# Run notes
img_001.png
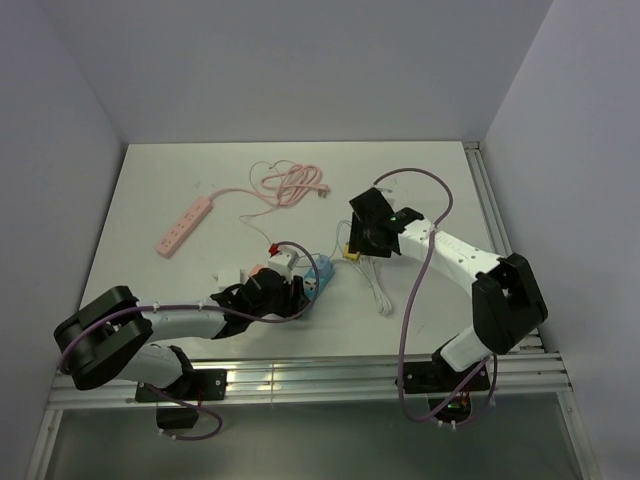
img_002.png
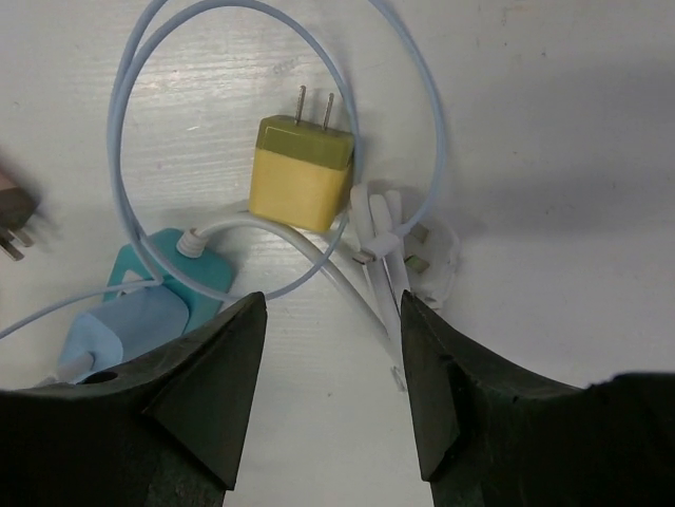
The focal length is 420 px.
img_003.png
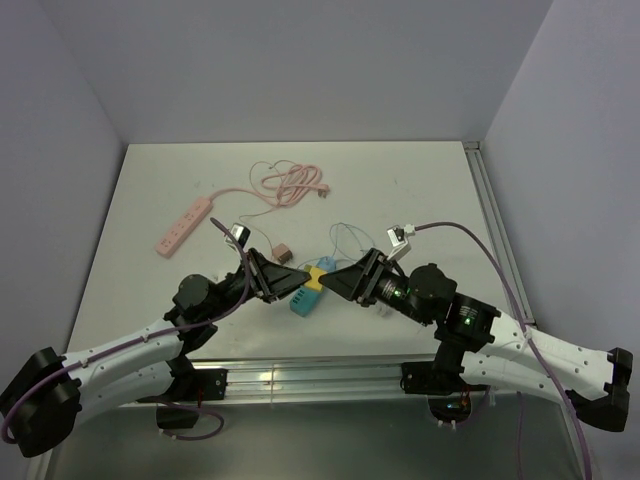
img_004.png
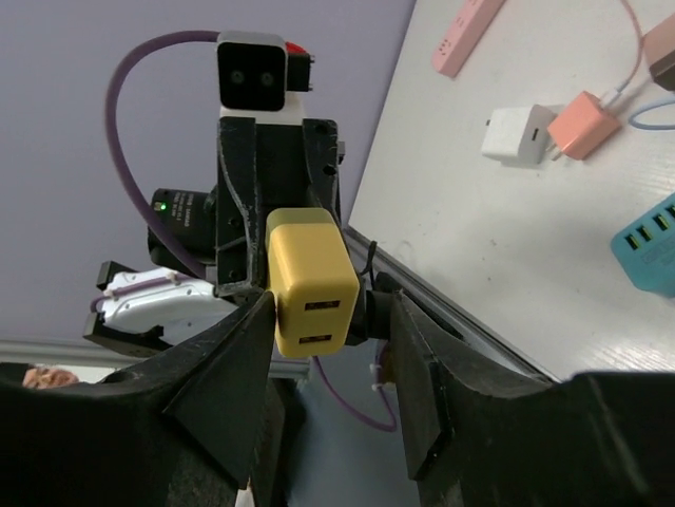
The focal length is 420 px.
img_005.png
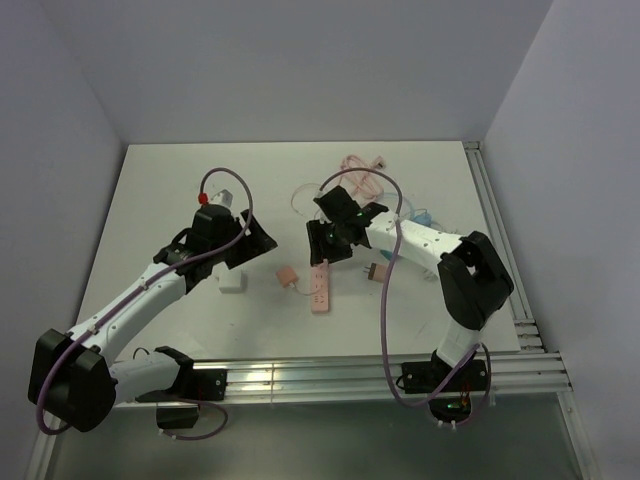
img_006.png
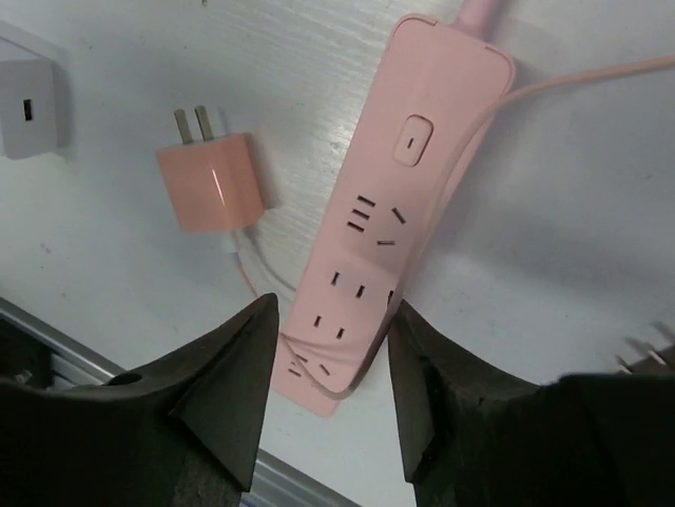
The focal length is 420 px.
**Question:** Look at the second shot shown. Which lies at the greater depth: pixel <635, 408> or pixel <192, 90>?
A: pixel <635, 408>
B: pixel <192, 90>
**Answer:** B

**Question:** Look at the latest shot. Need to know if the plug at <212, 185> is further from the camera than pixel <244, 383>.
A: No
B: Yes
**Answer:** B

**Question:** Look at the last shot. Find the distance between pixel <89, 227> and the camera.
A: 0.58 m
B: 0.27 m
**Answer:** B

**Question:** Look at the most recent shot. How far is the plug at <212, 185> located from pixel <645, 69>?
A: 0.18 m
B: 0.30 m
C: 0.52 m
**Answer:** A

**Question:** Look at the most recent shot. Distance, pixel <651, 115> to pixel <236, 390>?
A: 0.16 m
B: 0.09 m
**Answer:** A

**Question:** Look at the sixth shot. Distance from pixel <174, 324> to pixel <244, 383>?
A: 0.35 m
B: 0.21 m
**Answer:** B

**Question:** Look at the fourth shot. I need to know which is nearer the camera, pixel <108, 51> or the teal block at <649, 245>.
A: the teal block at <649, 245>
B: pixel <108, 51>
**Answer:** A

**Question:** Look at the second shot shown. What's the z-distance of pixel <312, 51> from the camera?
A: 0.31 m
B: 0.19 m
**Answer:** B

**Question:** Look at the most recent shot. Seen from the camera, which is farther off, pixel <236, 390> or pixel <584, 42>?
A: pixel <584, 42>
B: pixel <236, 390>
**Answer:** A

